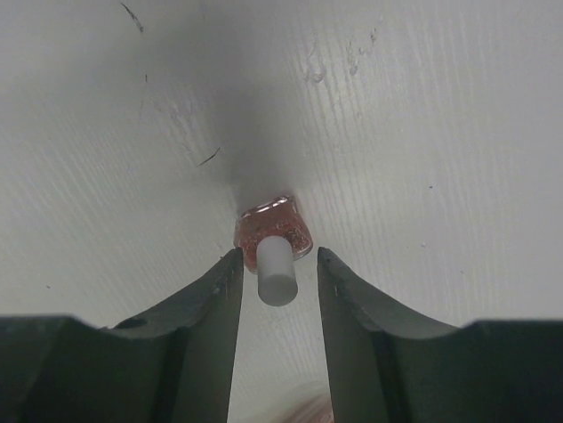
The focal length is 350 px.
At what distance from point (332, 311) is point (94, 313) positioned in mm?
173

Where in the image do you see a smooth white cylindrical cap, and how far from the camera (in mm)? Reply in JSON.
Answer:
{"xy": [277, 274], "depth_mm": 136}

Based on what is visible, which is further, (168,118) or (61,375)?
(168,118)

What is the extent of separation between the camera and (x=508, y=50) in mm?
163

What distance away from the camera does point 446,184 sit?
18.9 centimetres

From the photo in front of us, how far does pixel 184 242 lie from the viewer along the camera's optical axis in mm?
195

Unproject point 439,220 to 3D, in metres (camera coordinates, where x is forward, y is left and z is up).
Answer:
(0.198, -0.091, -0.005)

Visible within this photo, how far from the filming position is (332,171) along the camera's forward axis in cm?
18.3

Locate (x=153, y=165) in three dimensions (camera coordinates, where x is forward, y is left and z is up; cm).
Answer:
(17.7, 6.5, 2.4)

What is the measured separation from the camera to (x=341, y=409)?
90 mm

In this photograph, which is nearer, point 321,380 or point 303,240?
point 303,240

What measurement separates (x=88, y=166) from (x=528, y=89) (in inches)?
8.82

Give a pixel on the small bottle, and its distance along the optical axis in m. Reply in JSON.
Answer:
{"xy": [274, 225], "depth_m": 0.168}

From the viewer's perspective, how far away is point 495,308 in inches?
8.92

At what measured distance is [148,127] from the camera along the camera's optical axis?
169mm

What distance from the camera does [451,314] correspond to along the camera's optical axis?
8.93 inches

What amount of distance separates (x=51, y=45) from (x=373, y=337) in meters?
0.178

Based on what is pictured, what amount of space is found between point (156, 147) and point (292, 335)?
0.469 feet
